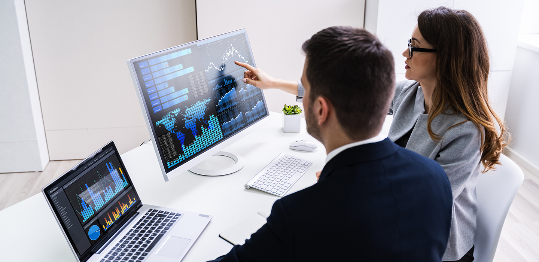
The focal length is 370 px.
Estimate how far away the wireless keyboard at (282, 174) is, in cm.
133.1
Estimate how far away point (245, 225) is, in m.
1.035
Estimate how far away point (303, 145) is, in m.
1.557
